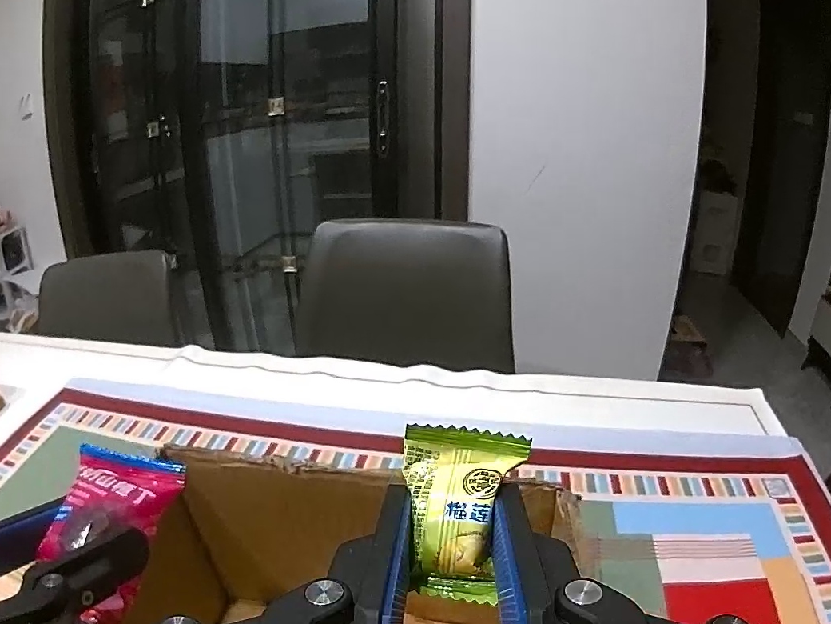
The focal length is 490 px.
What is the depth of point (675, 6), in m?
0.872
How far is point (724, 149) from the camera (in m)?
2.841
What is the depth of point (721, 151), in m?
2.869
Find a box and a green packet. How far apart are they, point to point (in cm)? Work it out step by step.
Box: at (250, 531), depth ≈ 27.1 cm
Green packet: at (454, 470), depth ≈ 11.5 cm
Difference across the image ≈ 14.4 cm
Depth difference = 27.1 − 11.5 = 15.6 cm
Straight-line distance = √(difference across the image² + depth difference²) = √(14.4² + 15.6²) = 21.2 cm
